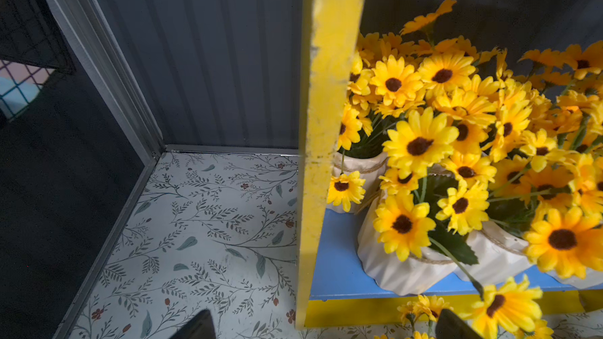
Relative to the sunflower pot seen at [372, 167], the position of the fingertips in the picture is lower.
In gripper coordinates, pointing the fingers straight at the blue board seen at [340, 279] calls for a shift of 2 cm to the right and 9 cm down.
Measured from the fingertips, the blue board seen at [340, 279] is 14 cm away.
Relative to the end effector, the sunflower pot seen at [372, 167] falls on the right.
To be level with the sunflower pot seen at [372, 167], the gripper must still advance 16 cm.
